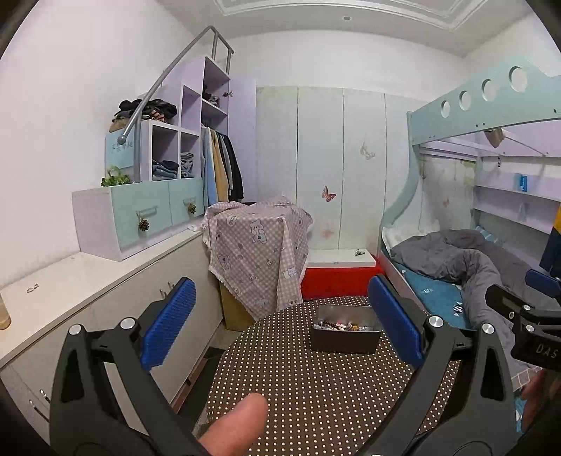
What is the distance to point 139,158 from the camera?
30.80 inches

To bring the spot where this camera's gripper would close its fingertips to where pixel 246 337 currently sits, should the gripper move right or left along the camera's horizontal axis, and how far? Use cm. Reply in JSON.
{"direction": "left", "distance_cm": 8.0}

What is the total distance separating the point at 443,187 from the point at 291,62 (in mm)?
1846

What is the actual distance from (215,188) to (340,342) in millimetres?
1211

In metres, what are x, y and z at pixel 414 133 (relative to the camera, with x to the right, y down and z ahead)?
(1.139, -0.715, 1.498)

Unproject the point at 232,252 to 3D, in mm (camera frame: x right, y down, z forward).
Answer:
(-284, 202, 1222)

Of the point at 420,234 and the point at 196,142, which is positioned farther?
the point at 420,234

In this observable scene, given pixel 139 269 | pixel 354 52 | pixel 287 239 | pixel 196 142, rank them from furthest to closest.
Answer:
pixel 354 52 > pixel 196 142 > pixel 287 239 > pixel 139 269

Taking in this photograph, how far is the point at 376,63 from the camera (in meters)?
1.510

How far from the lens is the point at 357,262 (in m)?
1.593

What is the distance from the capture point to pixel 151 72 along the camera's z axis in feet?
3.526

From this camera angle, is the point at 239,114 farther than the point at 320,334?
Yes

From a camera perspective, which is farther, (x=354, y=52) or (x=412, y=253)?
(x=354, y=52)

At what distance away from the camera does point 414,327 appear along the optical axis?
64mm

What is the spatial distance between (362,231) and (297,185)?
71.3 centimetres

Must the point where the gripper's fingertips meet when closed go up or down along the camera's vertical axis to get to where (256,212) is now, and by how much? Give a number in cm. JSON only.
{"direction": "up", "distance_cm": 6.4}

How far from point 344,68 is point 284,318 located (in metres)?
2.004

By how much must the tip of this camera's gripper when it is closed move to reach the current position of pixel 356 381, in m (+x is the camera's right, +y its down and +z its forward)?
(0.137, 0.268, 0.165)

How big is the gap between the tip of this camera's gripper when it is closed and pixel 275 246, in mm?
1046

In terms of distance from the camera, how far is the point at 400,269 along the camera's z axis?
1.339m

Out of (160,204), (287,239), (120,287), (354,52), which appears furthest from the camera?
(354,52)

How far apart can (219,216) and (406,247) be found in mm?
1352

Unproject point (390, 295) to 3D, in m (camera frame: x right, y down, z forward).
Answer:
(0.050, 0.036, 0.087)

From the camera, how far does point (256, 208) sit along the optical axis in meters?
1.454

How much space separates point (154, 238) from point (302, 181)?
128.8cm

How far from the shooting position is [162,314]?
7.6cm

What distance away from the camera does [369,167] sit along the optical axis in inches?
67.99
